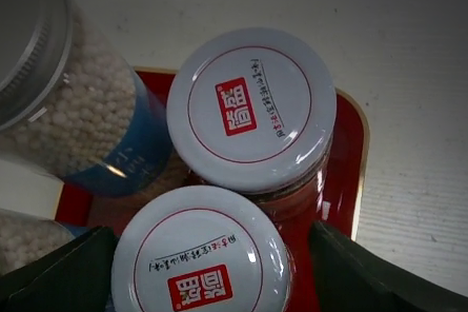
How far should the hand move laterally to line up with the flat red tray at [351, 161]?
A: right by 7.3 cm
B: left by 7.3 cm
A
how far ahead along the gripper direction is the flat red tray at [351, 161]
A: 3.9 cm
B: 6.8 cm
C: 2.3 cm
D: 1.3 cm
B
